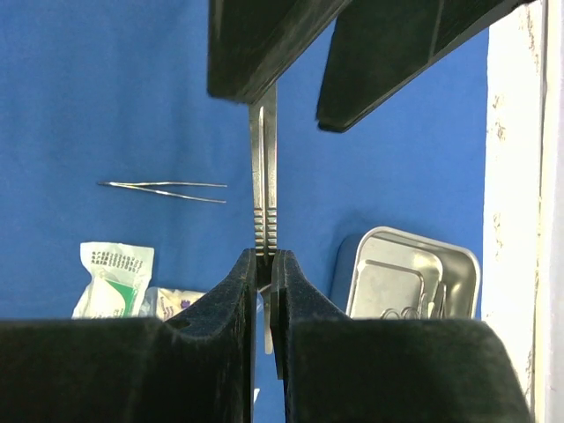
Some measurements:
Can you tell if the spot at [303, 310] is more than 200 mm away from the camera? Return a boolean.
False
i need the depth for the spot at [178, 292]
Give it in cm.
28 cm.
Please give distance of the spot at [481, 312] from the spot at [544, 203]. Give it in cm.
20 cm.
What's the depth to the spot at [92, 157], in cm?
27 cm.
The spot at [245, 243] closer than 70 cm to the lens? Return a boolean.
True
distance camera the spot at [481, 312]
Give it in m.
0.43 m.
